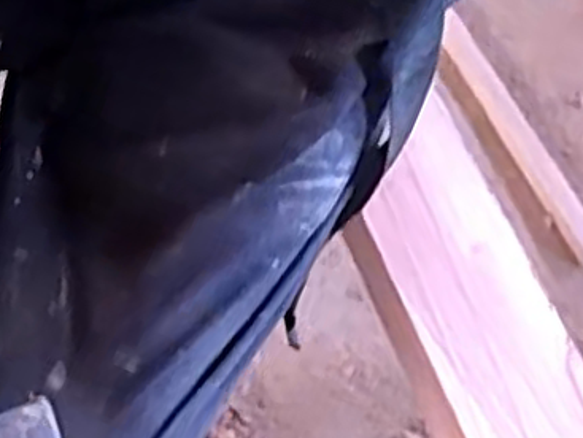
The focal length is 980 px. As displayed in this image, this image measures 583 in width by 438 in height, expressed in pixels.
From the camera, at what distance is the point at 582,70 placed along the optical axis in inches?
45.89

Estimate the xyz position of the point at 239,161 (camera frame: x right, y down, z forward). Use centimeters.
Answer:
(-2.0, -2.2, 36.4)

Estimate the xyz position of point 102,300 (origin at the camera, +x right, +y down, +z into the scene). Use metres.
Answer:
(-0.071, 0.031, 0.359)

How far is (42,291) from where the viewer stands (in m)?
0.367

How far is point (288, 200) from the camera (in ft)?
1.256

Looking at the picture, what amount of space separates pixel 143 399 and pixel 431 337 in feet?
0.419

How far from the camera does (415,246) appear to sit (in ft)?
1.434

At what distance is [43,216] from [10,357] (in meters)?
0.058

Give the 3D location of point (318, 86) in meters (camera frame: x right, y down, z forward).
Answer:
(0.010, -0.050, 0.374)

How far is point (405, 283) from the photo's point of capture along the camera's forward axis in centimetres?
43.0

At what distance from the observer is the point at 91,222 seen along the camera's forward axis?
0.365 metres

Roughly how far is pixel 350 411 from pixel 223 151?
61.2cm

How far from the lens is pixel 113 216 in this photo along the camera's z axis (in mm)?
364

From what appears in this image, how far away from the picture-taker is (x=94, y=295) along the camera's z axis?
0.360 metres

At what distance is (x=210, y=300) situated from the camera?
0.374 m

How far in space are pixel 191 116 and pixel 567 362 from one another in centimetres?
18.7
